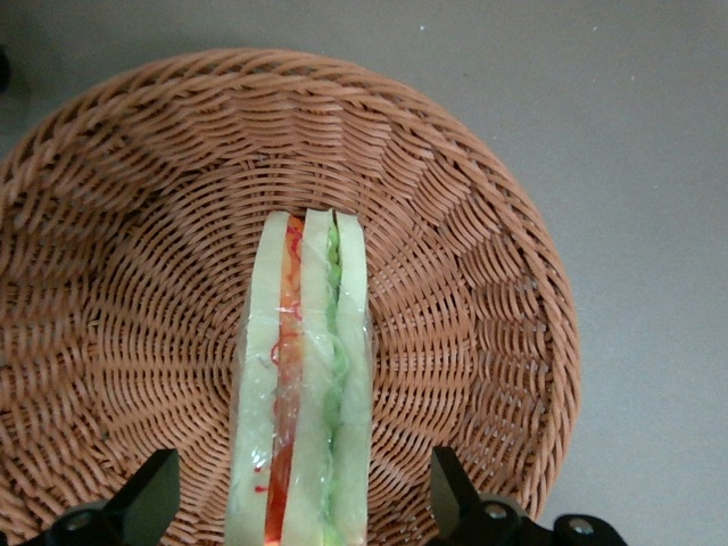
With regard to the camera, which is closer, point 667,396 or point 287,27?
point 287,27

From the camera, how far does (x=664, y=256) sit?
24.9 cm

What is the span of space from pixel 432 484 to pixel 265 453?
0.178 ft

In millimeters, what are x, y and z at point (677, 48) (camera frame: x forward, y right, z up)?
(231, 163, 121)

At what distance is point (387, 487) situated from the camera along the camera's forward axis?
0.251 metres

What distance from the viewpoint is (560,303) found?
19.8 centimetres

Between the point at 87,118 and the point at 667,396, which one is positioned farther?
the point at 667,396

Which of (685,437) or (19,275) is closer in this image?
(19,275)

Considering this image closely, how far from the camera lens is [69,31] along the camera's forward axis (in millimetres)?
225

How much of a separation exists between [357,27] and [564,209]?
147 millimetres

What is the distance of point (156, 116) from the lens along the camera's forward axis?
0.625ft

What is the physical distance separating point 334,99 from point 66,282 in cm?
16.5

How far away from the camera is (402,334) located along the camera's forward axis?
9.28 inches

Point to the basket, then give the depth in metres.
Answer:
(478, 296), 0.233 metres

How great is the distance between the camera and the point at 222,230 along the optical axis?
22.9cm

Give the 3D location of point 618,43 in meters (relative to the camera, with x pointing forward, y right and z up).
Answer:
(0.230, 0.132, 0.123)

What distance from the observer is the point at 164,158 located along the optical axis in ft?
0.693

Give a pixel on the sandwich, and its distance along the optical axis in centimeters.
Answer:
(302, 388), 15.6 centimeters

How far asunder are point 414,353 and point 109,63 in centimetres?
22.0
